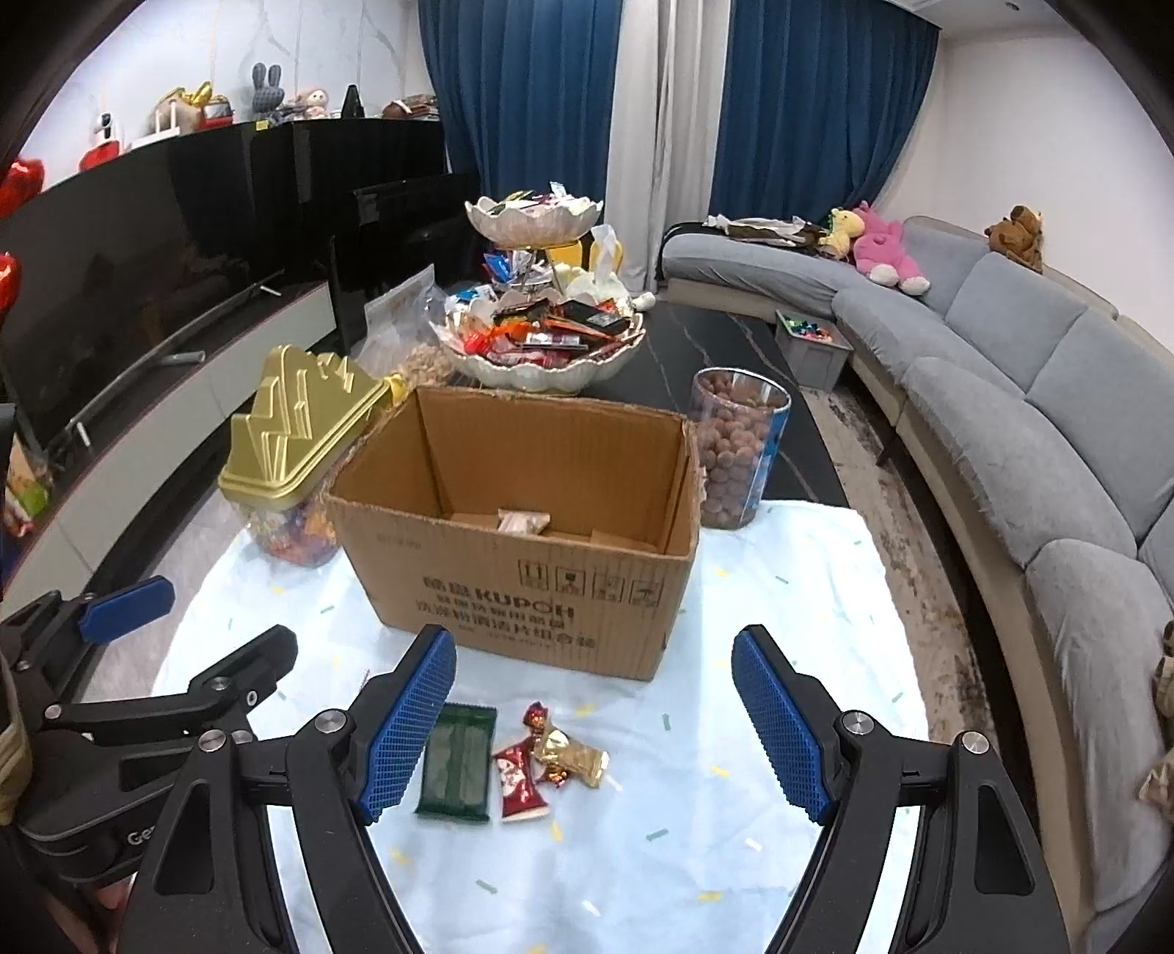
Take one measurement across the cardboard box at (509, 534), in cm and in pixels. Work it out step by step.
Actual size ~ 20.0 cm
Endpoints: (488, 650), (535, 396)
Size in pixels = sqrt((535 - 488)**2 + (650 - 396)**2) = 258 px
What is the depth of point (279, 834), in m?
0.202
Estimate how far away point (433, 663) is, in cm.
10.2
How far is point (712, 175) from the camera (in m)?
1.971
